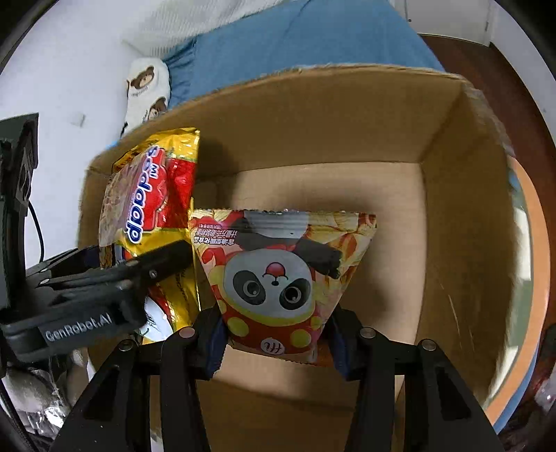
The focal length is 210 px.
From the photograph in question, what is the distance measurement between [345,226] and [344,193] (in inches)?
4.02

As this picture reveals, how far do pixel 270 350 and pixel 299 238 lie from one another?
53 mm

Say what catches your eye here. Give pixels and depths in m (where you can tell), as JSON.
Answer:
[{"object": "box floor", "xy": [392, 243]}, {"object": "noodle packet", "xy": [156, 195]}, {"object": "panda snack bag", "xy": [278, 278], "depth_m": 0.074}]

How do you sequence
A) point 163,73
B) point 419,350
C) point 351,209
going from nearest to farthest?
point 419,350
point 351,209
point 163,73

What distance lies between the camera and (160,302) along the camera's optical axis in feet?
0.397

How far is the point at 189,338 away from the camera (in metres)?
0.070

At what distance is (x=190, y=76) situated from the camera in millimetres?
741

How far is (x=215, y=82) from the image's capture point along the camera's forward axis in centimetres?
65.7

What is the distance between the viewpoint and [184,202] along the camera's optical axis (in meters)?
0.133

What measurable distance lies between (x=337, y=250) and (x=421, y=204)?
118 mm

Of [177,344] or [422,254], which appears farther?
[422,254]

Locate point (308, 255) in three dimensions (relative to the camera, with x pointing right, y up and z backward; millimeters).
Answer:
(10, -7, -70)

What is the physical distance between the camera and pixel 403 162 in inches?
5.75

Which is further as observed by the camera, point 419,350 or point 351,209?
point 351,209

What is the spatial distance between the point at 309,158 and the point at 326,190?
3.0 centimetres

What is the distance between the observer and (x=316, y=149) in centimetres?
15.3

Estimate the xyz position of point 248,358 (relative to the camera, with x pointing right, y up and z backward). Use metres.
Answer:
(-0.028, -0.126, -0.190)

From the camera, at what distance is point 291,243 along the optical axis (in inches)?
2.79
